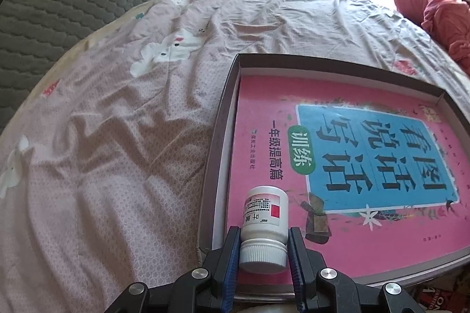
closer: the white pill bottle @ <265, 231> or the wrinkled pink patterned sheet @ <100, 160> ... the white pill bottle
the white pill bottle @ <265, 231> real width ... 2.4 cm
distance the white pill bottle @ <265, 231> to the wrinkled pink patterned sheet @ <100, 160> ... 17.7 cm
